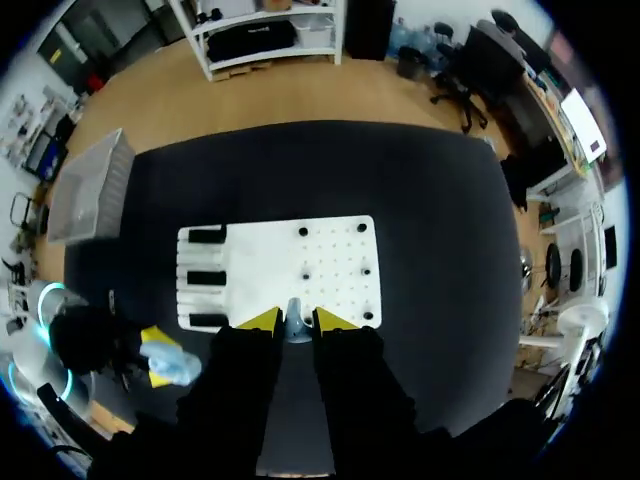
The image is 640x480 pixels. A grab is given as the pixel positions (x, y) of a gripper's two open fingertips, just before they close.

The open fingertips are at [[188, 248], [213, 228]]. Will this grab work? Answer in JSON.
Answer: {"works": false, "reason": "slips"}

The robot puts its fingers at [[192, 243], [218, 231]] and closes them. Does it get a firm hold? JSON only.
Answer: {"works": false, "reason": "finger_hits_object"}

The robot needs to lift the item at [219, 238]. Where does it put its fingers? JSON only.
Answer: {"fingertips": [[211, 224], [211, 251]]}

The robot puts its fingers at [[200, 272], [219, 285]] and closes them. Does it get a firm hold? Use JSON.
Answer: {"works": false, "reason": "too_narrow"}

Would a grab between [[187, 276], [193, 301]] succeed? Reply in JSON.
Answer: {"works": false, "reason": "slips"}

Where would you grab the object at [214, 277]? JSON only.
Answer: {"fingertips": [[211, 264], [212, 293]]}

